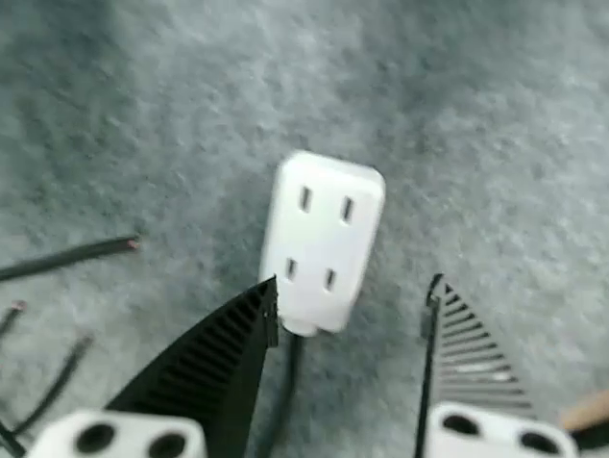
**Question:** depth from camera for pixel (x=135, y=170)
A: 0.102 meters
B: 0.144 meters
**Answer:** B

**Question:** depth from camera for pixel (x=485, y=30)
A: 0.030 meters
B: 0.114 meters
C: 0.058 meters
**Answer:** B

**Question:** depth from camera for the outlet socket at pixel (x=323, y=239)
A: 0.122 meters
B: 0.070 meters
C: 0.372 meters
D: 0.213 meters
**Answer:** A

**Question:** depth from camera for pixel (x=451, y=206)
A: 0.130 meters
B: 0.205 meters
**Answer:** A

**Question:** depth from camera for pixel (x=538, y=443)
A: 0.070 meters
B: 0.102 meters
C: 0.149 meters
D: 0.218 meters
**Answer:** A

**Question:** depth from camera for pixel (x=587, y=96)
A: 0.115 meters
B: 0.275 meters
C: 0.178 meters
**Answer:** A

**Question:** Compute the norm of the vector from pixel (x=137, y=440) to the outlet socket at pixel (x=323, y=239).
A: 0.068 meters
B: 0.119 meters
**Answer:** A

